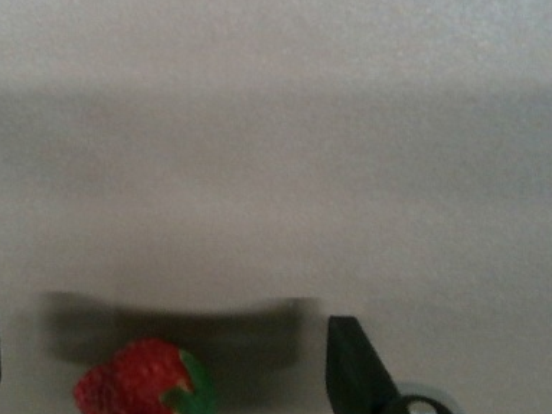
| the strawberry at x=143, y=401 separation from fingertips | 26 millimetres |
